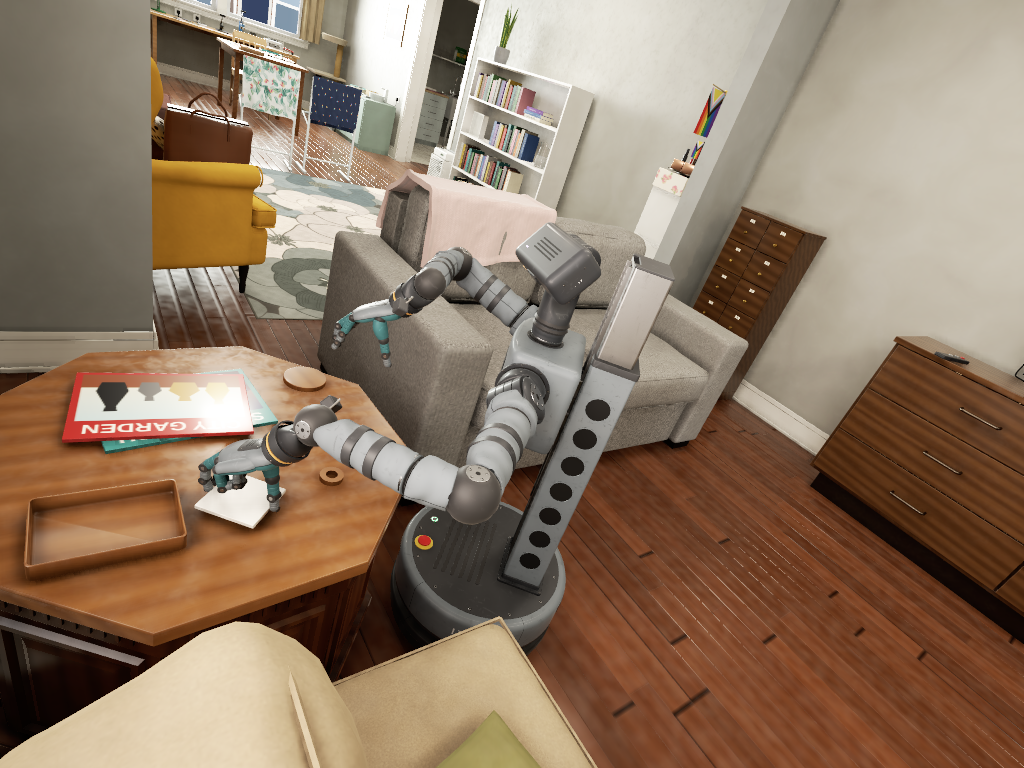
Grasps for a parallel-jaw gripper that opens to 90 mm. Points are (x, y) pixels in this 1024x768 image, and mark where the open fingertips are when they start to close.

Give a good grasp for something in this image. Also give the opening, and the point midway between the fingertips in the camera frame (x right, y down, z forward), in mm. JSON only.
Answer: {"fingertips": [[0, 573], [54, 557]], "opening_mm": 54, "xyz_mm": [-638, 240, 707]}

